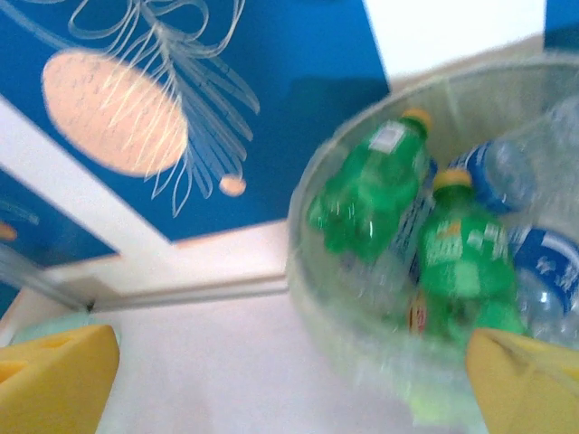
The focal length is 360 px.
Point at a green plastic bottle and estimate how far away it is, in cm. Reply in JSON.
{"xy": [360, 203], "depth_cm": 24.8}
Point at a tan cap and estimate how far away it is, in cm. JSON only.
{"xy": [421, 115], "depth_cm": 31.9}
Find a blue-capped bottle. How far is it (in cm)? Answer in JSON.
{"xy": [501, 172], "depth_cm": 28.6}
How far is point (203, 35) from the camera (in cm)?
32.3
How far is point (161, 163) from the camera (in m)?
0.462
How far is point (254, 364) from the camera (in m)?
0.540
